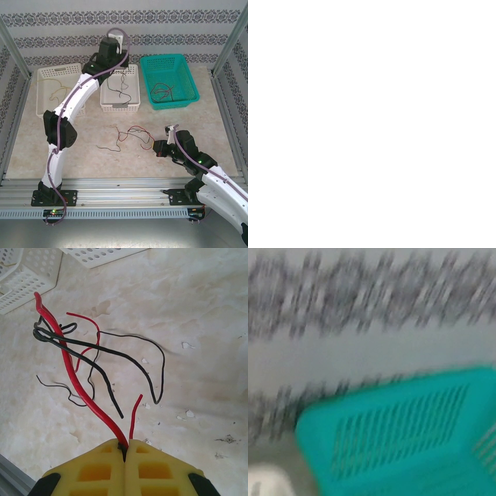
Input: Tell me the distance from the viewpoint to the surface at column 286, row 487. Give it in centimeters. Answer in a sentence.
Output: The distance between the lens and the surface at column 286, row 487 is 35.7 cm.
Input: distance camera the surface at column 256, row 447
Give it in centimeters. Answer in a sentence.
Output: Relative to the camera, the surface at column 256, row 447 sits at a depth of 44.2 cm.
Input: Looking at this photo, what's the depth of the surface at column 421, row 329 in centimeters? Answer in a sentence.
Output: In camera coordinates, the surface at column 421, row 329 has a depth of 42.5 cm.
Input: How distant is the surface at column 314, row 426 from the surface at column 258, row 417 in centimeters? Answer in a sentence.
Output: The vector from the surface at column 258, row 417 to the surface at column 314, row 426 has a length of 6.0 cm.
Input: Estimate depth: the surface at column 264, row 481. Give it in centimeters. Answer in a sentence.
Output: Judging by eye, the surface at column 264, row 481 is 36.3 cm from the camera.
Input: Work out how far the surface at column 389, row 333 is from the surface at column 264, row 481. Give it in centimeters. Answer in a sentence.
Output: The distance from the surface at column 389, row 333 to the surface at column 264, row 481 is 16.5 cm.
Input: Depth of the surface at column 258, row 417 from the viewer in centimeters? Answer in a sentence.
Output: The surface at column 258, row 417 sits 41.2 cm from the camera.
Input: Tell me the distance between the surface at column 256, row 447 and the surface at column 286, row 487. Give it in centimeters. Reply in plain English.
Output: Straight-line distance, the surface at column 256, row 447 to the surface at column 286, row 487: 9.7 cm.
